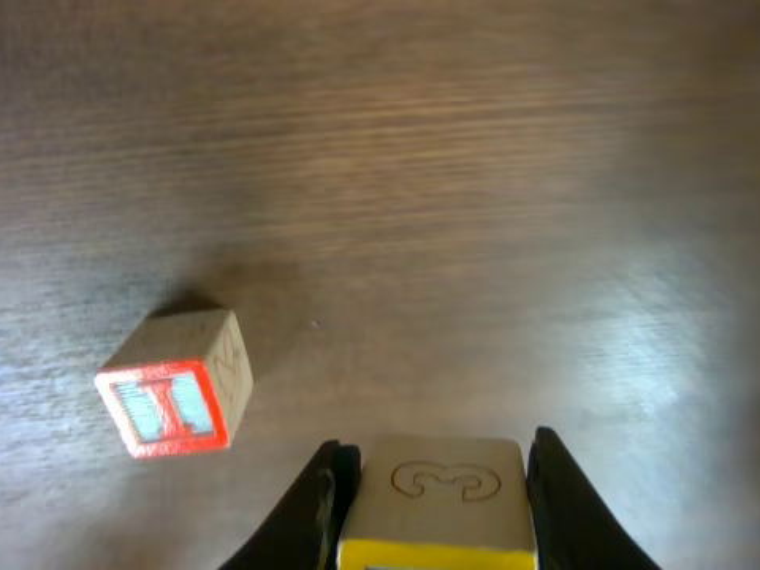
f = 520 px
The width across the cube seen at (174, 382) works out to 1.7 inches.
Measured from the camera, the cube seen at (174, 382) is 5.5 inches away.
